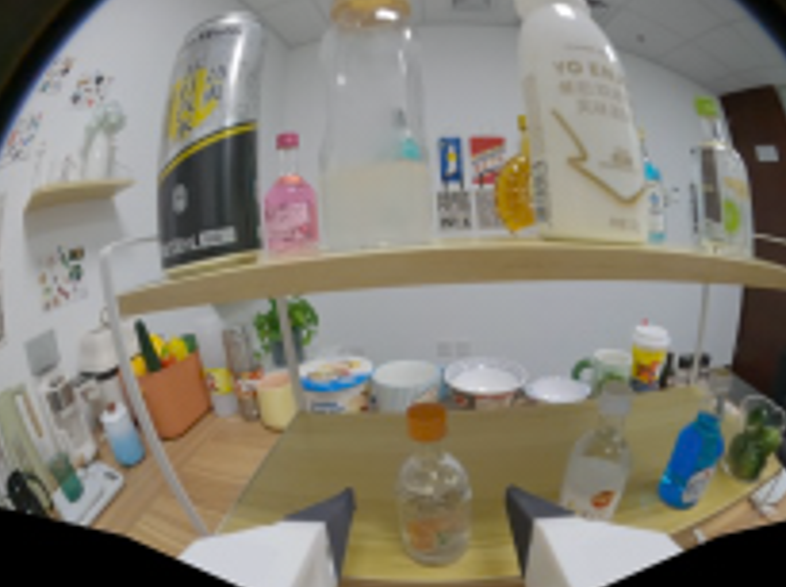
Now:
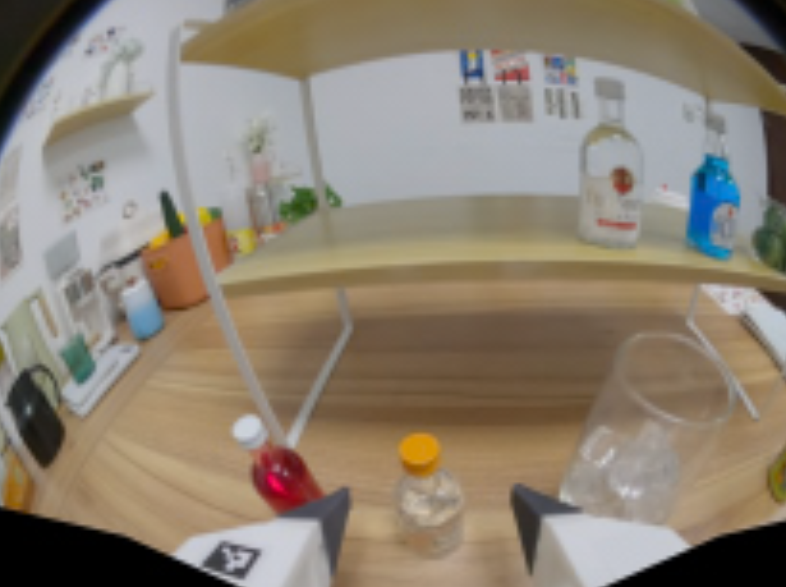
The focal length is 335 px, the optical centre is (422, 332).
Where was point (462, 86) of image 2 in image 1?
[440, 191]
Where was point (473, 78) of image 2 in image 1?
[452, 182]
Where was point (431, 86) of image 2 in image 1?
[410, 191]
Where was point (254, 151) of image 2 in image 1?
hidden
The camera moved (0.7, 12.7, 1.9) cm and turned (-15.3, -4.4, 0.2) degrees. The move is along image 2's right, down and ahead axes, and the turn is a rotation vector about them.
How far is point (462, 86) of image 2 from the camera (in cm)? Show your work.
Match in image 1: (440, 191)
Lens distortion: too large to triangulate
Depth by eye ≈ 147.6 cm
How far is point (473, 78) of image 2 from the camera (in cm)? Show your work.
Match in image 1: (452, 182)
Lens distortion: too large to triangulate
Depth by eye ≈ 144.2 cm
